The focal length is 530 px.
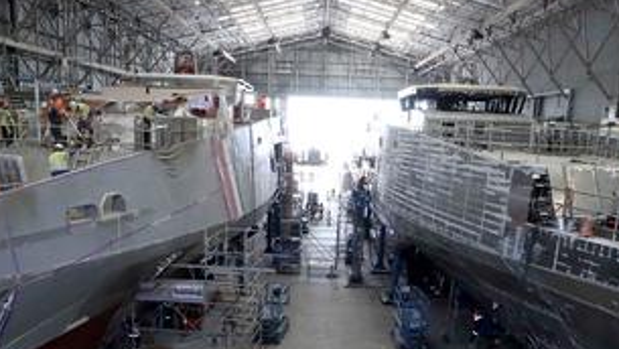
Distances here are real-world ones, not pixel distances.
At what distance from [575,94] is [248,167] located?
1795cm

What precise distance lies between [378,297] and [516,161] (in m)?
7.40

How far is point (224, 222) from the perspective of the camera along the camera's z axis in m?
11.3

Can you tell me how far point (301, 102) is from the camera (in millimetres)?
46242

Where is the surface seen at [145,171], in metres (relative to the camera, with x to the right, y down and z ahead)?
(-2.58, -0.04, 8.46)

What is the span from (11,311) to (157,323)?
19.5 feet

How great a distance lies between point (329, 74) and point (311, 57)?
6.75 ft

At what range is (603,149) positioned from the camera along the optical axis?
10.00 m

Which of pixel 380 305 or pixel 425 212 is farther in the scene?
pixel 380 305

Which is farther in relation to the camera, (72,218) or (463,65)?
(463,65)

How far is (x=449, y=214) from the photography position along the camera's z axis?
9.97 m

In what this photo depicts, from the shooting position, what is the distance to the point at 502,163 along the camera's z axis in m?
8.32

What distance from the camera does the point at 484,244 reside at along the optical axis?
28.3ft

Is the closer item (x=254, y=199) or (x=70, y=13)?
(x=254, y=199)

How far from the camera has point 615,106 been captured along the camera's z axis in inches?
824

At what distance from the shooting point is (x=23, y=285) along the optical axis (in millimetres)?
6616

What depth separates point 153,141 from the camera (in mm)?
8806

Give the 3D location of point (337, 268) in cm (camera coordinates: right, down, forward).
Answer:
(99, 317, 1756)

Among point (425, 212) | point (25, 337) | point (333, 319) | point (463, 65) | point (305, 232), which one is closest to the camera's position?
point (25, 337)

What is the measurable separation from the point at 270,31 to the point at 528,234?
34692 mm

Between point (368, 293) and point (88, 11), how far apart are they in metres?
20.3

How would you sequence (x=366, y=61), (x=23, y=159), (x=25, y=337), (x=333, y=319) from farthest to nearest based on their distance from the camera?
(x=366, y=61) → (x=333, y=319) → (x=23, y=159) → (x=25, y=337)

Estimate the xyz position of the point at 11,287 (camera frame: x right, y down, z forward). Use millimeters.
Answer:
(-3593, 1369, 6482)
